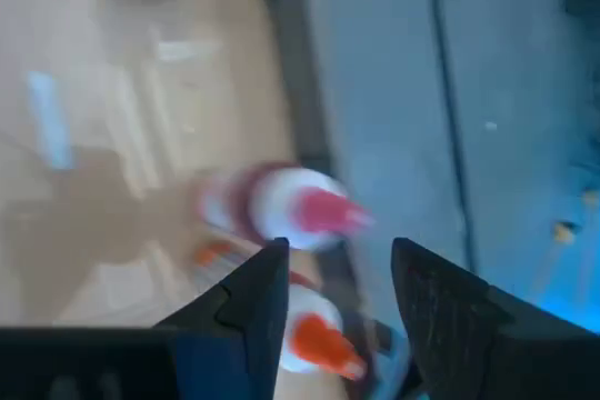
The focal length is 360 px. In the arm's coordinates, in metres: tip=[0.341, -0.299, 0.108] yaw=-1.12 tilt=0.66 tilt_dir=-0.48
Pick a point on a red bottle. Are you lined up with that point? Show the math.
Red bottle: at (280, 208)
Spot straight below the gripper: (211, 236)
Offset right in the image ≈ 0.004 m
Offset up in the image ≈ 0.017 m
Image right, in the arm's axes = (cos(yaw), sin(yaw)) = (cos(-1.12), sin(-1.12)) = (0.436, -0.900)
Image up, in the arm's axes = (-sin(yaw), cos(yaw)) = (0.900, 0.436)
Move = offset right * image right + offset up * image up = 0.004 * (0.436, -0.900) + 0.017 * (0.900, 0.436) = (0.017, 0.004) m
Target = tip + move = (0.341, -0.299) + (0.017, 0.004) = (0.358, -0.295) m
Length of the move = sqrt(0.017^2 + 0.004^2) = 0.017 m
Lined up (within 0.02 m)? 0.017 < 0.02, so yes
